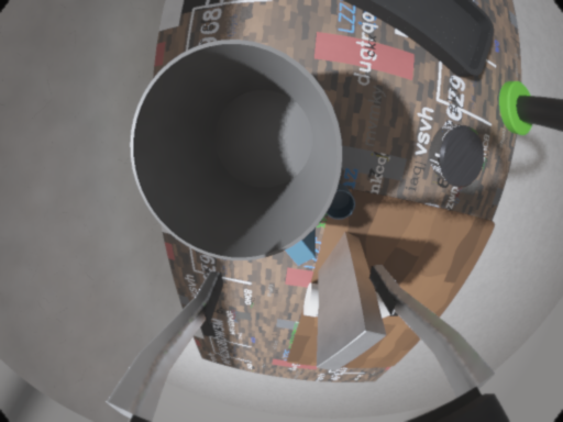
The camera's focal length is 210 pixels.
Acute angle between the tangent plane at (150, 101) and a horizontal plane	87 degrees
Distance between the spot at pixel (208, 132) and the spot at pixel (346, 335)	0.280 meters
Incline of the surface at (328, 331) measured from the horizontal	90 degrees
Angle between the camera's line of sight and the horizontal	64 degrees
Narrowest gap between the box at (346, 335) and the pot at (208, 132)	0.091 meters
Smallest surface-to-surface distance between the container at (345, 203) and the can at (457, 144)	0.125 meters
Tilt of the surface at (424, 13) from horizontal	0 degrees
